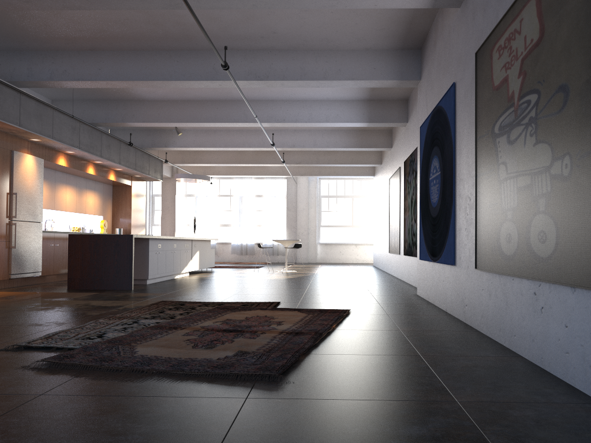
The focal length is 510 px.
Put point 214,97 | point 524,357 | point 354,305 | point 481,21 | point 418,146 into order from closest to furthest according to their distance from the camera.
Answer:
1. point 524,357
2. point 481,21
3. point 354,305
4. point 418,146
5. point 214,97

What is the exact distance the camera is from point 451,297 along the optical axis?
19.8 feet

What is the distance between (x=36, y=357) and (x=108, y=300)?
12.4ft

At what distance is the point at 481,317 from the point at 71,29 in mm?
6979

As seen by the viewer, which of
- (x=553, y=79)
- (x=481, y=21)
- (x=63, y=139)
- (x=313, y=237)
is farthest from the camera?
(x=313, y=237)

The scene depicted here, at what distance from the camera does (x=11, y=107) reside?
8.26 meters

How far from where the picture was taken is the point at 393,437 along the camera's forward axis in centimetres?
216

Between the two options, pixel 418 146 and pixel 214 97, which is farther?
pixel 214 97

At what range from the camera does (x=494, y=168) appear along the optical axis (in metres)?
4.41

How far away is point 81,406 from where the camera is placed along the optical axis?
2.54 metres

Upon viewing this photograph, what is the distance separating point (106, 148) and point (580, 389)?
11.2 m

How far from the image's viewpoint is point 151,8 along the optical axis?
5786mm

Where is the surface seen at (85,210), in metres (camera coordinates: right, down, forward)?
(-5.85, -0.57, 12.92)

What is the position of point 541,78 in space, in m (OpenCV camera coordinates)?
(1.50, -1.03, 3.43)

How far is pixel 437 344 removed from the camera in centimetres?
421

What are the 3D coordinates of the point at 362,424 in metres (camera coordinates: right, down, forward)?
(0.21, 0.87, 2.32)

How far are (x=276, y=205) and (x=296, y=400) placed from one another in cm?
2010

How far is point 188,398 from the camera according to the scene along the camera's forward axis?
2686 millimetres

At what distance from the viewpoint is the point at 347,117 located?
1115 cm

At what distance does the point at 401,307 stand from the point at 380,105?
5.86m

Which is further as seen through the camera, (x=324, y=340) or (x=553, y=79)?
(x=324, y=340)

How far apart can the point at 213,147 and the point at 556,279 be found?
1212 centimetres

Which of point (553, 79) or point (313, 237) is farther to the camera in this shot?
point (313, 237)
